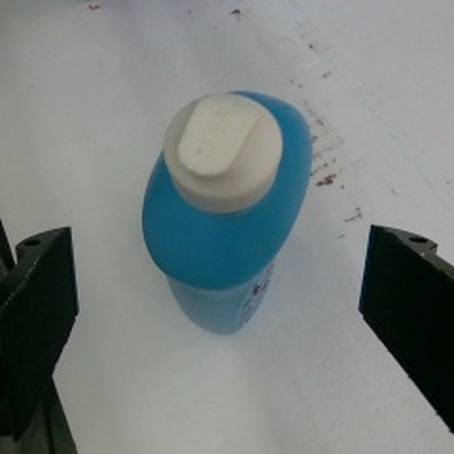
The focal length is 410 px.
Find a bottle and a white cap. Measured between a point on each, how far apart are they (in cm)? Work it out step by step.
Bottle: at (229, 174), depth ≈ 10.4 cm
White cap: at (224, 133), depth ≈ 10.4 cm
Difference in the image plane ≈ 1.1 cm
Depth difference = 10.4 - 10.4 = 0.0 cm
Distance = √(difference in the image plane² + depth difference²) = √(1.1² + 0.0²) = 1.1 cm
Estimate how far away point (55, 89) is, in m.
0.367
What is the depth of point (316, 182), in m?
0.307
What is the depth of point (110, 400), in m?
0.276
